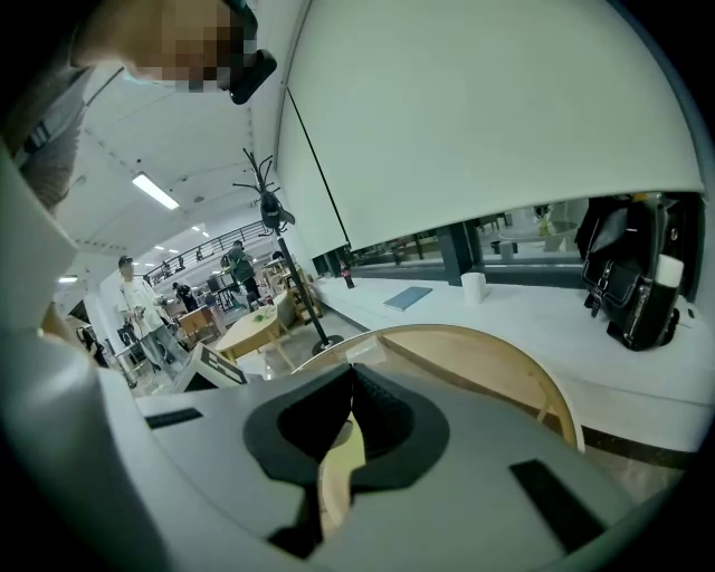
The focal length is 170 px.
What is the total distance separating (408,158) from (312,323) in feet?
6.542

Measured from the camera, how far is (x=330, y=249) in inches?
73.14

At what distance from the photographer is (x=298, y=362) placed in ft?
4.312

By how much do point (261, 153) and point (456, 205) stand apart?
9.979ft

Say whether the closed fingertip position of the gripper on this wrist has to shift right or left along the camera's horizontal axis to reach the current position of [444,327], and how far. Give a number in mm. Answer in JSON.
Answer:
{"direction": "right", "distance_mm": 246}

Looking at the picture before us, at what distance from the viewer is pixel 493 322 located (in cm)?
42.3

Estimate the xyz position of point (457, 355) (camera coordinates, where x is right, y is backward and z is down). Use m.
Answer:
(0.241, -0.341, 0.166)

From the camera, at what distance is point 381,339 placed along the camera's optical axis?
50.4 centimetres

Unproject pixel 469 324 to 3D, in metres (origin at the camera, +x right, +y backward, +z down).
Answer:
(0.367, -0.468, 0.127)

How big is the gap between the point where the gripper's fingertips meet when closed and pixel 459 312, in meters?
0.589

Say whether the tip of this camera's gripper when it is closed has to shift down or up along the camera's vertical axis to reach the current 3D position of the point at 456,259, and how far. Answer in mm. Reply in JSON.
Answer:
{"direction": "up", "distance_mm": 163}

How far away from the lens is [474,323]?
46.1 centimetres

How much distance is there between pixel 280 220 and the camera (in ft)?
3.933

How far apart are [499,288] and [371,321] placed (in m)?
0.793

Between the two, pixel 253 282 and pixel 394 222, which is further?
pixel 253 282

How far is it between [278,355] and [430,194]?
1770 mm

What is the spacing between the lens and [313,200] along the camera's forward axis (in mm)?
1669

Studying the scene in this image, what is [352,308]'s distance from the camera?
1.404 metres

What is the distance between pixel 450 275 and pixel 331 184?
3.604 feet

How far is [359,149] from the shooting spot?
2.563 ft

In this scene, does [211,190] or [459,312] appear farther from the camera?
[211,190]

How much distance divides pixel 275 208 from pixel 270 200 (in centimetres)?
6.8

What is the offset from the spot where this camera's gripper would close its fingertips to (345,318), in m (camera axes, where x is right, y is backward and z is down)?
(-0.082, -1.652, 0.310)

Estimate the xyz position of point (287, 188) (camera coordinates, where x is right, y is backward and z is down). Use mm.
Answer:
(-1041, -2335, -1513)

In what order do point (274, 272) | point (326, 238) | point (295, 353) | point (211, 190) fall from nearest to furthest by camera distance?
point (295, 353) → point (326, 238) → point (211, 190) → point (274, 272)

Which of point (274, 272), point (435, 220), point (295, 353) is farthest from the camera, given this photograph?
point (274, 272)

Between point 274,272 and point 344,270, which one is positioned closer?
point 344,270
